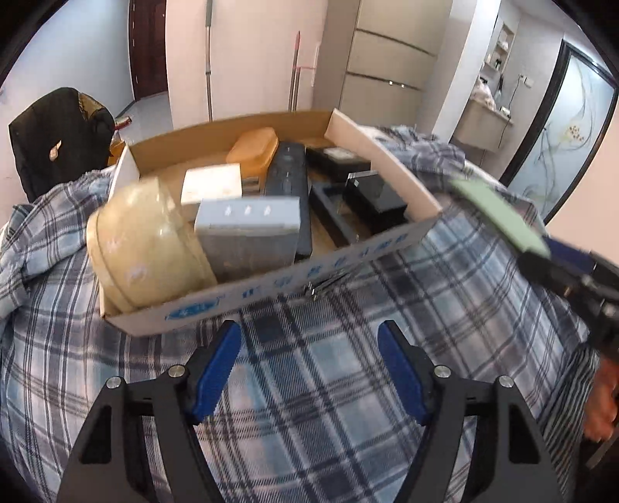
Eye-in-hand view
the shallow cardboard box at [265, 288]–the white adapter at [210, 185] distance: 0.100 m.
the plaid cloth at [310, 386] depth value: 0.121 m.
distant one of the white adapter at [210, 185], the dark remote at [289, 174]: The dark remote.
